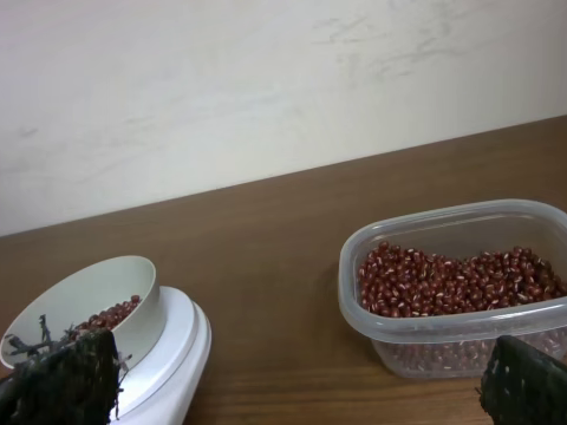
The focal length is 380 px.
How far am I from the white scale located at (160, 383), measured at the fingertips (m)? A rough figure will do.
About 0.24 meters straight-line.
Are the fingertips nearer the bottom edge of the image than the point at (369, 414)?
No.
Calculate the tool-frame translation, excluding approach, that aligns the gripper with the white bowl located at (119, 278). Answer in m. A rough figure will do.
In the gripper's own frame, pointing the fingers straight at the white bowl located at (119, 278) calls for a shift of 0.18 meters to the left and 0.13 meters down.
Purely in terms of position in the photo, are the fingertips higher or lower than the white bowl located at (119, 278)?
The fingertips are lower in the photo.
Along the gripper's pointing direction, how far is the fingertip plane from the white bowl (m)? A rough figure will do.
0.22 meters.
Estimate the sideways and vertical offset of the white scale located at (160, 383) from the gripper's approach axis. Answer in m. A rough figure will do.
The gripper should go 0.11 meters to the left and 0.16 meters down.
